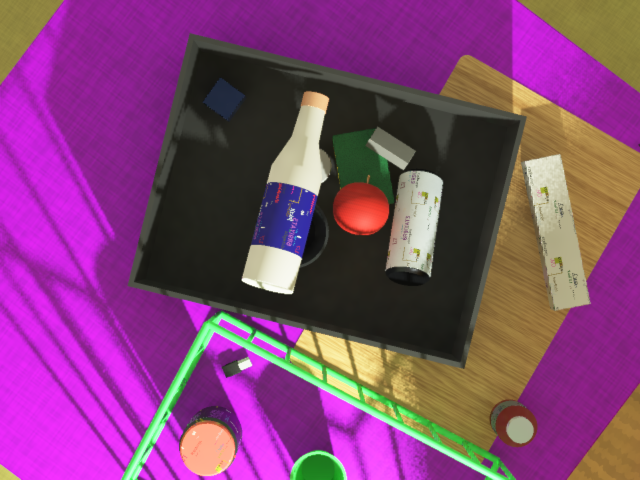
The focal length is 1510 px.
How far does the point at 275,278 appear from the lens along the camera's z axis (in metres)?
1.688

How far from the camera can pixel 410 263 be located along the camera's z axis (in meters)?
1.758

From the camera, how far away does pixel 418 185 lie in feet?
5.890

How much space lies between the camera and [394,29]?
1855 mm

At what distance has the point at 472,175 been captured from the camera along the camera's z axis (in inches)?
72.90

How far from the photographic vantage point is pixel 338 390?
1650mm

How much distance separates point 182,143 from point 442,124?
12.62 inches

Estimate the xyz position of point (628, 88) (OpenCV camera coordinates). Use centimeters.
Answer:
(38.0, -18.7, 185.6)

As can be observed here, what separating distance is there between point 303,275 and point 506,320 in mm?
256

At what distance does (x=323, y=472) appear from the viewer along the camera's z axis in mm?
1855

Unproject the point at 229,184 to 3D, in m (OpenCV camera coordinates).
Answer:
(-0.111, -0.068, 1.851)

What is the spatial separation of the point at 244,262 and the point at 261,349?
0.737 feet

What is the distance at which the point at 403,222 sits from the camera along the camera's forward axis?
1.781 m

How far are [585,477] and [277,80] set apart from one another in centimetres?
107.1
